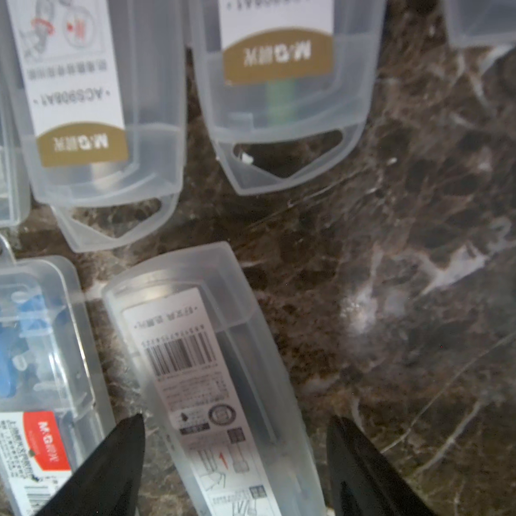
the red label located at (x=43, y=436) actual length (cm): 2
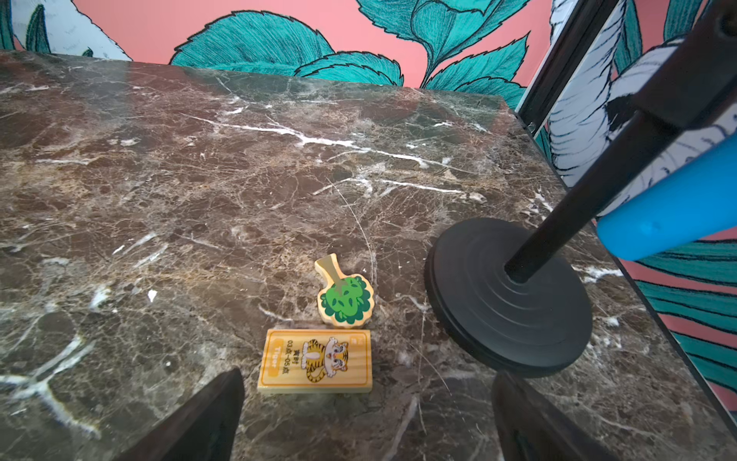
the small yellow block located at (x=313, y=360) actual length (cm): 6
